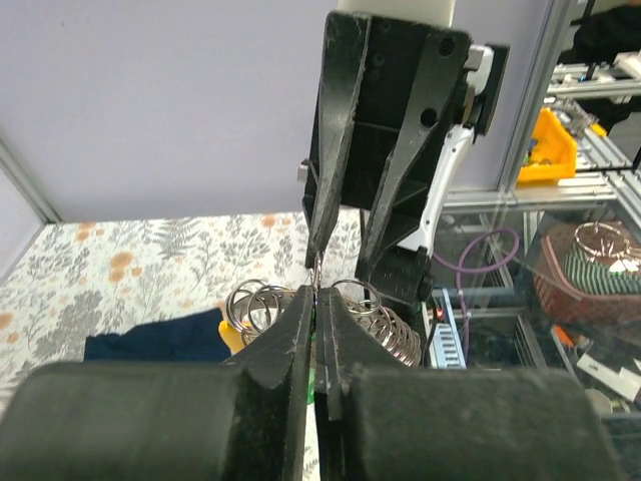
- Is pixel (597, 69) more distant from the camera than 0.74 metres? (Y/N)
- Y.
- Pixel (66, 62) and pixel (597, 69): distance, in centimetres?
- 138.5 centimetres or so.
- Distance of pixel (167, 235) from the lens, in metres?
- Close to 0.810 metres.
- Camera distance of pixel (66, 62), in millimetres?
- Roughly 666 millimetres.
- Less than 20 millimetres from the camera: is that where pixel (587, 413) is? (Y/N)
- N.
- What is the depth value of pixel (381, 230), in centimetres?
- Roughly 16.3 centimetres from the viewpoint.
